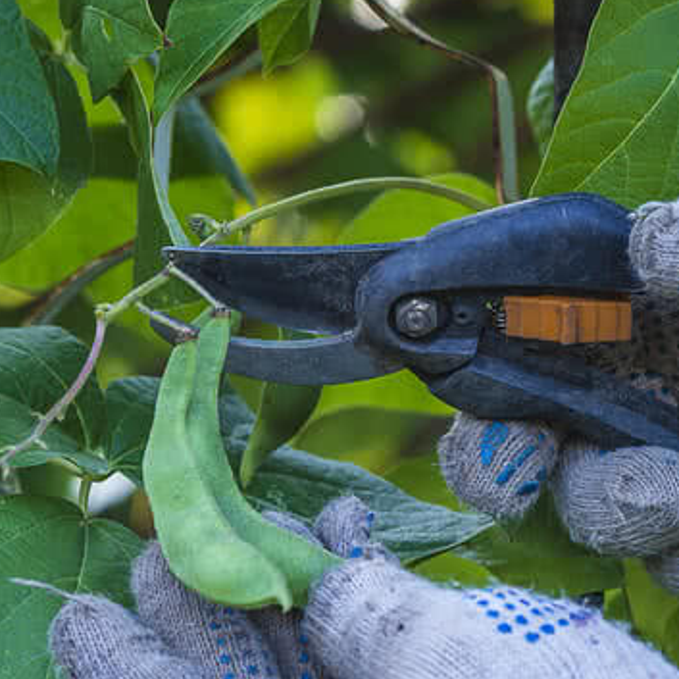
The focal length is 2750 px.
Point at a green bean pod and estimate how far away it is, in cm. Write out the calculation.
Pixel: (214, 493)
Endpoints: (172, 351), (256, 604)
Size in pixels = sqrt((256 - 172)^2 + (604 - 351)^2) = 267 px
Real size: about 6.6 cm
Distance from the camera = focal length * real size / size in pixels = 2750 * 6.6 / 267 = 68.0 cm
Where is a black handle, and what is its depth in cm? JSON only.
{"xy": [639, 426], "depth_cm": 73.7}
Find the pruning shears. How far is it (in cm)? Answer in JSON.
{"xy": [533, 326], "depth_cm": 71.1}
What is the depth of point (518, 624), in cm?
64.8
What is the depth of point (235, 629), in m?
0.698
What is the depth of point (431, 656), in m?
0.648
